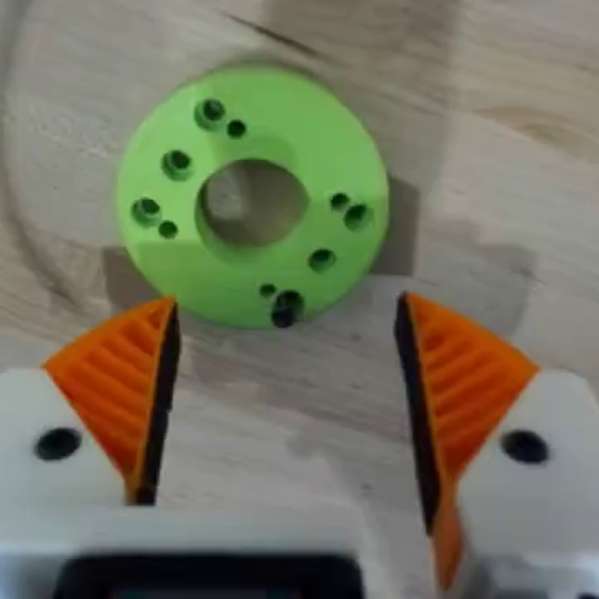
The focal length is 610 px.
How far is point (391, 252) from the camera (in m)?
0.23
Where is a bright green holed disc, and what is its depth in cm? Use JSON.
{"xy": [253, 113], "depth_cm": 18.3}
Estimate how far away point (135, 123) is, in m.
0.20
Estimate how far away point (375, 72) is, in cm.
19.8
